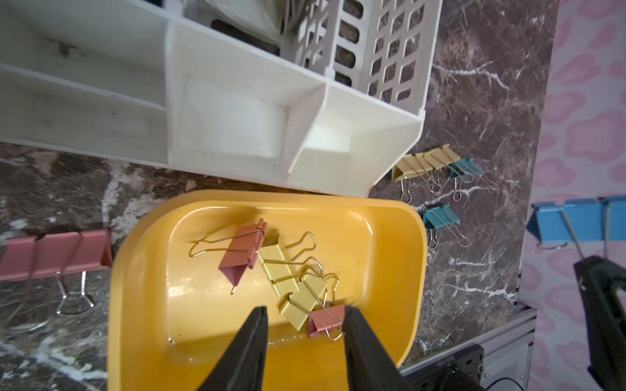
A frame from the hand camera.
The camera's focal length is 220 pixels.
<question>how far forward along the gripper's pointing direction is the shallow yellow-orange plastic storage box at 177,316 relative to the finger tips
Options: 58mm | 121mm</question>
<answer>58mm</answer>
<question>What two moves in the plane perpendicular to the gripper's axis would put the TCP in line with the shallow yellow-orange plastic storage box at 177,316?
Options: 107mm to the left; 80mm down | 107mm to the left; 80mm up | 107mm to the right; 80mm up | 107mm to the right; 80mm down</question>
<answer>107mm to the left; 80mm down</answer>
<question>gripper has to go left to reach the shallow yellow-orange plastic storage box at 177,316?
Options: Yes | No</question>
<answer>Yes</answer>
